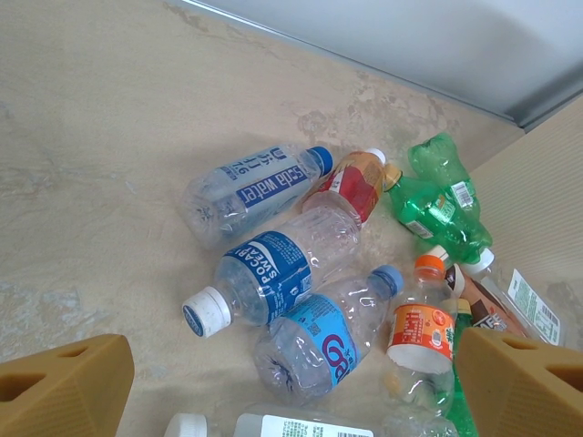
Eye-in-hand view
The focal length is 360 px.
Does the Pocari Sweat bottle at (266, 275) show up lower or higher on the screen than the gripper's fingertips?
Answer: higher
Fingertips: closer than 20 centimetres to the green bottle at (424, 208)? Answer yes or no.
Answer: no
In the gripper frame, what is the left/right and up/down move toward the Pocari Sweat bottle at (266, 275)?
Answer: 1.7 centimetres left, 7.5 centimetres down
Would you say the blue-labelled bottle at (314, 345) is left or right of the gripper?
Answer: right
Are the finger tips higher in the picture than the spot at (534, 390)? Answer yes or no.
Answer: yes
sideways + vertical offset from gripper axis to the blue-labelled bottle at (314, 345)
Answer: 1.8 centimetres right, 12.7 centimetres down
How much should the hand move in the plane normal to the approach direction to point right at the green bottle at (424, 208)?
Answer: 15.4 centimetres right, 10.0 centimetres down
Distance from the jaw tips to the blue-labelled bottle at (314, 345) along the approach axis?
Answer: 12.2 centimetres
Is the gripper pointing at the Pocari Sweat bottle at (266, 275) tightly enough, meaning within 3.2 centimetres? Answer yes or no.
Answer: no
